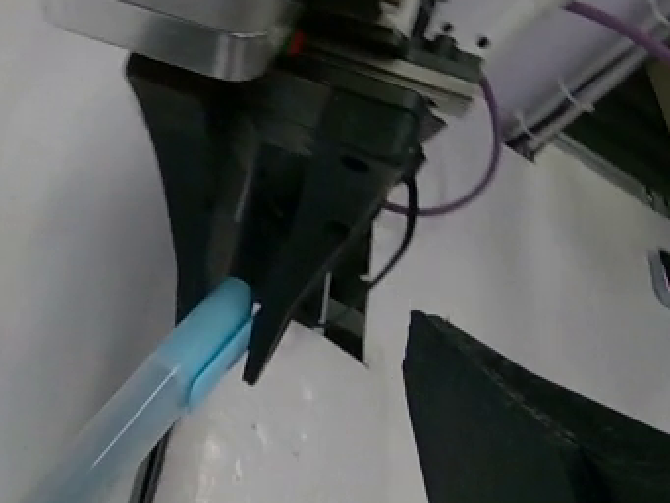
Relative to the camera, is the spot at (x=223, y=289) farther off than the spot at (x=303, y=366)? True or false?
false
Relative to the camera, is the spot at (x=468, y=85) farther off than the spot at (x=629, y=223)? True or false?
false
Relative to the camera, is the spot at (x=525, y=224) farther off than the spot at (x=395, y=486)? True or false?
true
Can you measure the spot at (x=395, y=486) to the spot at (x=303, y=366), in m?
Measured point to point, the spot at (x=395, y=486) and the spot at (x=303, y=366) are 0.097 m apart.
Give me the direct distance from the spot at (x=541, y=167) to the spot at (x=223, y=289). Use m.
The spot at (x=541, y=167) and the spot at (x=223, y=289) are 0.693 m apart.
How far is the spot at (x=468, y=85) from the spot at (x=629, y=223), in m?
The actual distance between the spot at (x=468, y=85) and the spot at (x=629, y=223) is close to 0.803 m.
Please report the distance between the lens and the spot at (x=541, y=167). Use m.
The estimated depth of the spot at (x=541, y=167) from the camera is 0.876 m.
